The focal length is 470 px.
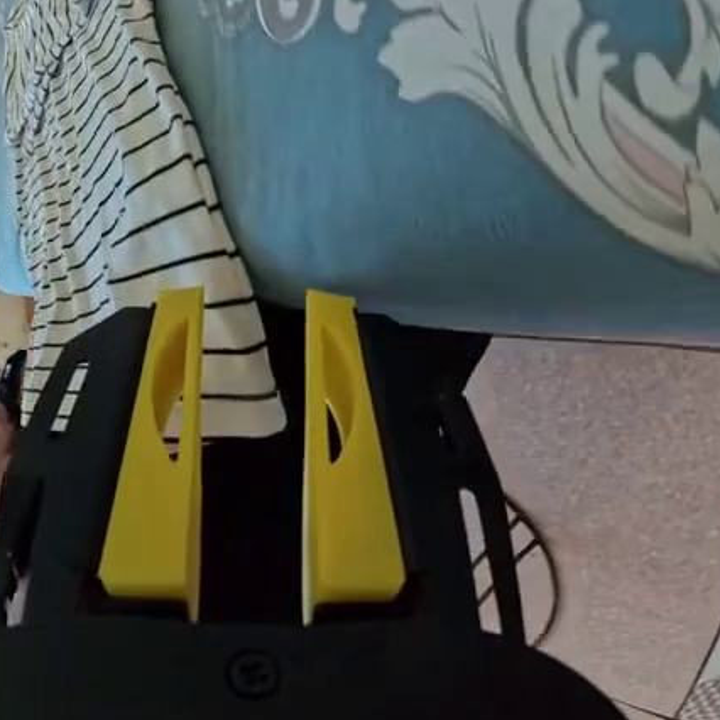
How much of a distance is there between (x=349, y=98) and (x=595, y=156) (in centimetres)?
8.7

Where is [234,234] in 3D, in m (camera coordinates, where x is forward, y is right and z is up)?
(0.215, -0.060, 0.060)

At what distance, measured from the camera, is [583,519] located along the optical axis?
2.248 feet

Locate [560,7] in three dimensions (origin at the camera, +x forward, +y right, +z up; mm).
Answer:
(97, 57, 87)

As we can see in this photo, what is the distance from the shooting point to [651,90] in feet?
0.30

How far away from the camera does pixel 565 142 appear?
0.11 meters

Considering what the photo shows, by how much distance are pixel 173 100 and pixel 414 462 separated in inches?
9.16

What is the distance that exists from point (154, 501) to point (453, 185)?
116 mm

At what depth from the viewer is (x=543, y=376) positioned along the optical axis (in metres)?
0.70

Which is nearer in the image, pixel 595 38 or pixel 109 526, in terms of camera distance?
pixel 109 526

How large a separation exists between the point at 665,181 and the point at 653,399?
59.6 cm

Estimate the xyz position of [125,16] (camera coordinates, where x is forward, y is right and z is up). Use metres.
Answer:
(0.231, -0.145, 0.227)

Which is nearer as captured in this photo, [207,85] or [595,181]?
[595,181]

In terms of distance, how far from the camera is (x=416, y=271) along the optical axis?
0.16 meters

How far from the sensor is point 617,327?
0.456ft

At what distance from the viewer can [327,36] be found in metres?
0.15

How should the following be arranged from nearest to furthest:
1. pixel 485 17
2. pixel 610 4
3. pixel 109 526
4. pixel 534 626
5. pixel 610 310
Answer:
pixel 109 526
pixel 610 4
pixel 485 17
pixel 610 310
pixel 534 626

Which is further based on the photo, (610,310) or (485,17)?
(610,310)

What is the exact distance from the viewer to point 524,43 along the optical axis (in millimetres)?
106

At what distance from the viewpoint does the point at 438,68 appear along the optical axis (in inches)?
4.92

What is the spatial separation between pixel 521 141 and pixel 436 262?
48mm

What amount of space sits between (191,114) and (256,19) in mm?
69

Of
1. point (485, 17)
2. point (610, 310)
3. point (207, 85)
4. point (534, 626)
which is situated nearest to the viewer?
point (485, 17)
